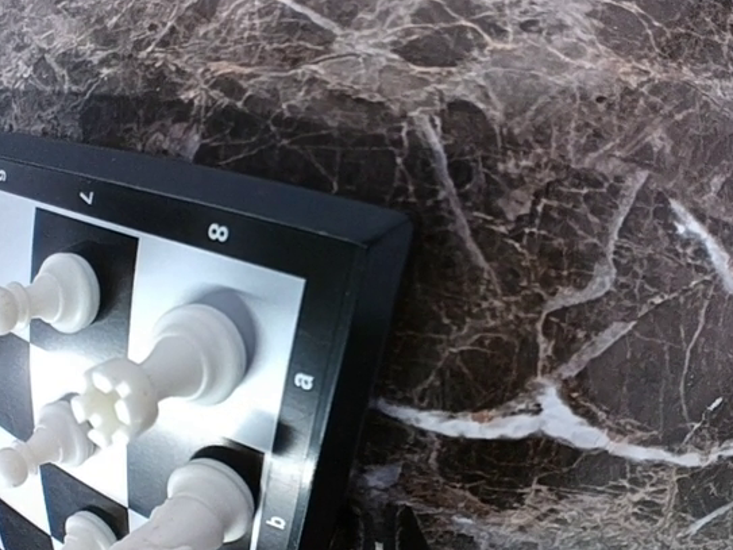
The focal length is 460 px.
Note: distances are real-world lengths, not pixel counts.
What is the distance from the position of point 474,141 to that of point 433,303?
0.030 meters

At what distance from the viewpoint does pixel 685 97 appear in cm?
6.9

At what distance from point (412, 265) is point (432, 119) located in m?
0.027

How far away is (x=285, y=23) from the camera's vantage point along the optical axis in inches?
3.22

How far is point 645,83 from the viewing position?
2.75 inches

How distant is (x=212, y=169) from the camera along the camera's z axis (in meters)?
0.076

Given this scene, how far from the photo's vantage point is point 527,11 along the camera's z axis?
7.3 cm

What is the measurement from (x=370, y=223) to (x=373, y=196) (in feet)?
0.052

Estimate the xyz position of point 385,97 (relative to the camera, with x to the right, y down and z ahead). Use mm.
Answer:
(3, -32, 81)

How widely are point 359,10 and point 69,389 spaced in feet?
0.326

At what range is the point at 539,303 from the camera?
0.080 meters

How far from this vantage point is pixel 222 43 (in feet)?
0.279

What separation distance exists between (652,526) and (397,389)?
0.069m

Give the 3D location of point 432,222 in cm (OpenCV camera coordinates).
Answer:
(1.2, -0.9, 8.2)

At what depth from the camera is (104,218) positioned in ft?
0.253

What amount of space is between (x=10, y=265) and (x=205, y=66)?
63 mm

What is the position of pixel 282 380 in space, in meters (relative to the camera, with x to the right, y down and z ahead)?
(-0.014, 0.017, 0.074)

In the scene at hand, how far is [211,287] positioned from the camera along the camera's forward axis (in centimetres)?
7.4
